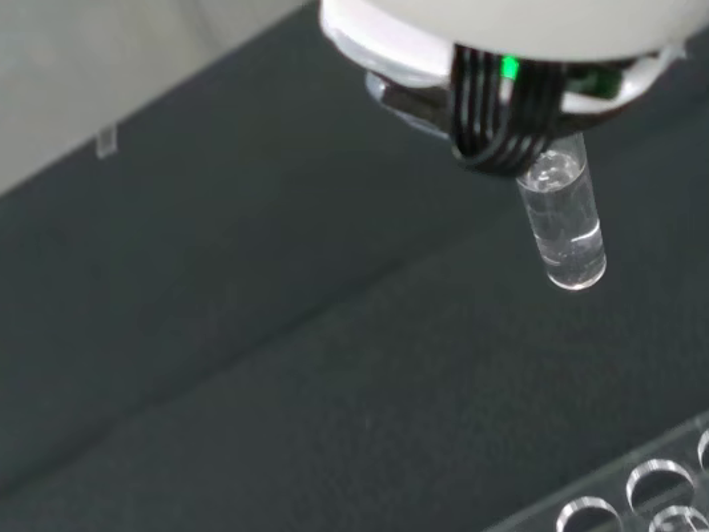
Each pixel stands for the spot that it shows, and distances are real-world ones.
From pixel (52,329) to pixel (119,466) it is 15.1 cm.
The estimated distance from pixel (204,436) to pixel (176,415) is 2.9 cm.
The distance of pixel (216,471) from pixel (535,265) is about 19.4 cm.
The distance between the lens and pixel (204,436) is 43.8 cm.
